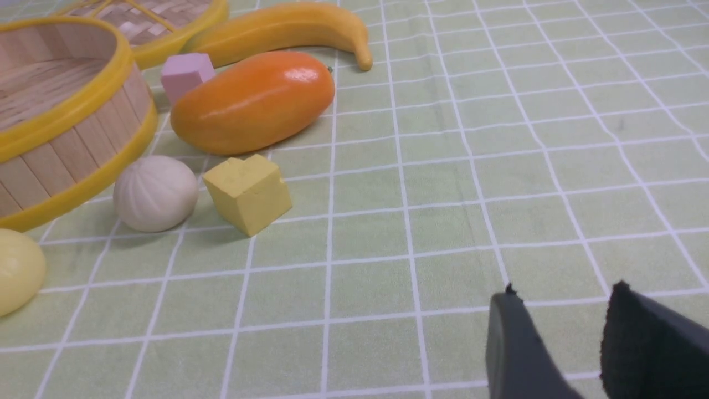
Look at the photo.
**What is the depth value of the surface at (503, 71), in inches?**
It's about 16.3 in away.

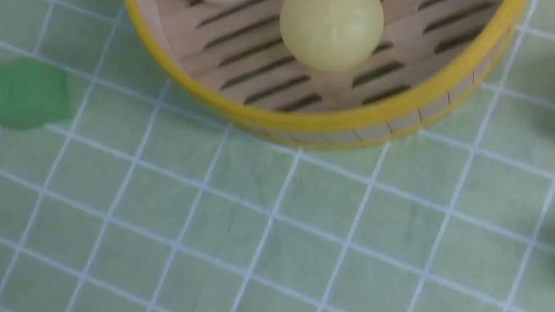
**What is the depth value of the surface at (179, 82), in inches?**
It's about 13.9 in away.

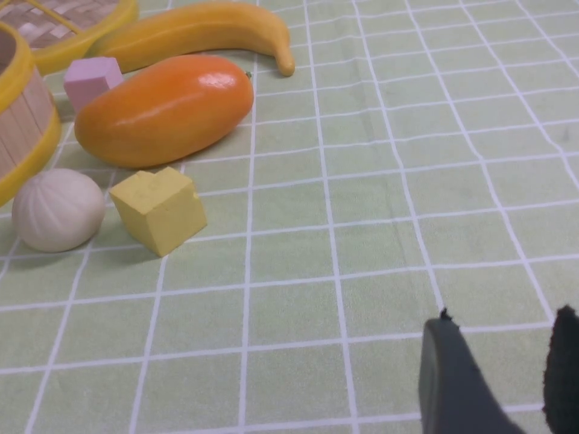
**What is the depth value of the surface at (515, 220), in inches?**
It's about 11.8 in away.

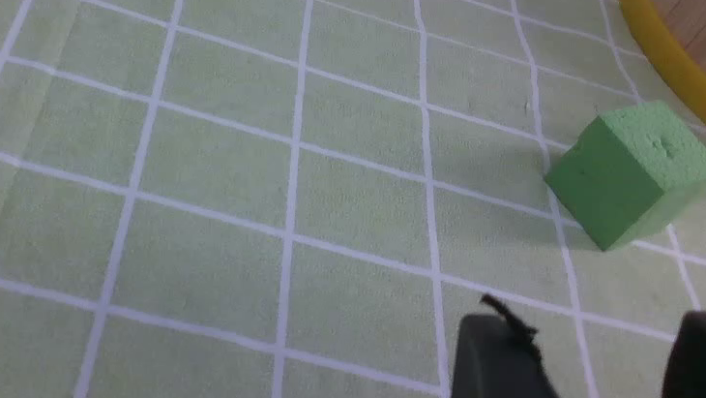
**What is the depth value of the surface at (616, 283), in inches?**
It's about 12.0 in away.

